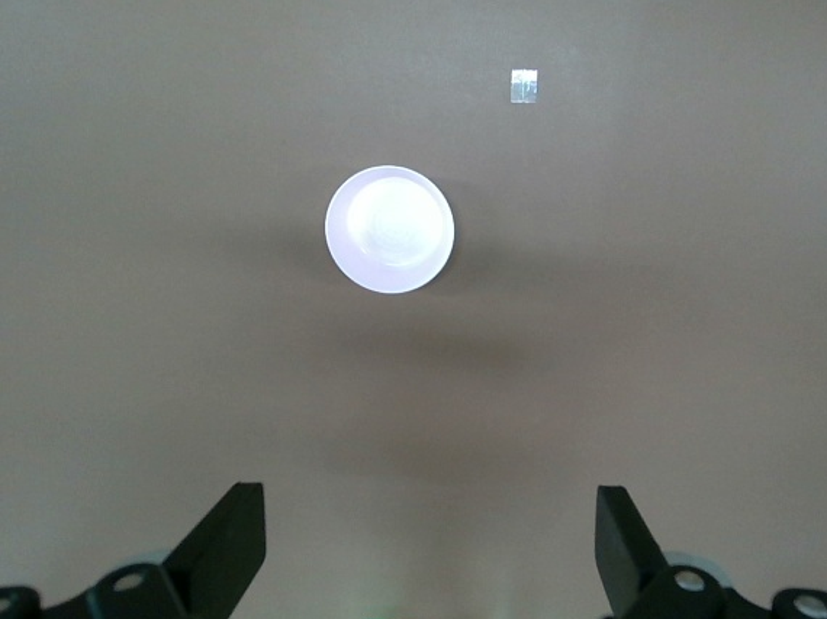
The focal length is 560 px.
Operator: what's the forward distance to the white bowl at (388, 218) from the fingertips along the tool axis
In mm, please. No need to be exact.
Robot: 411mm.
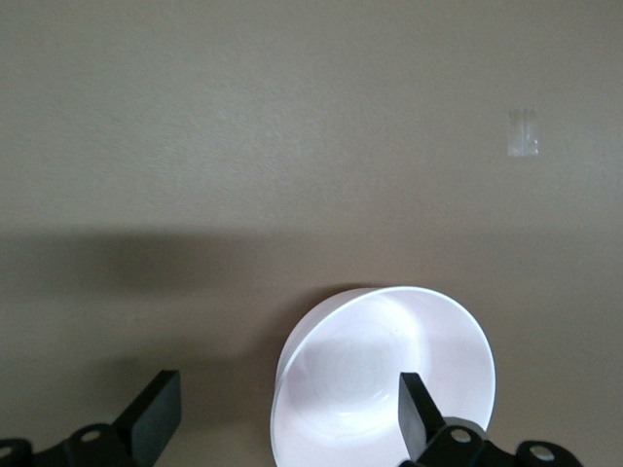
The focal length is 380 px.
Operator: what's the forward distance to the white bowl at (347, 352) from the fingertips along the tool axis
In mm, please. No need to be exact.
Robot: 56mm.
